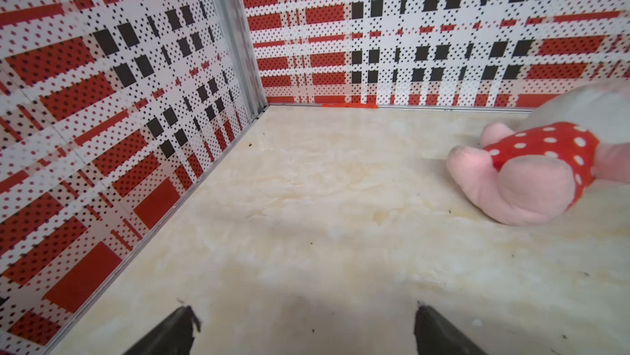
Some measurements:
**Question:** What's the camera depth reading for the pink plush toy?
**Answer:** About 16.8 cm.

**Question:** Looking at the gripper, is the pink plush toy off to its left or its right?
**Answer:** The answer is right.

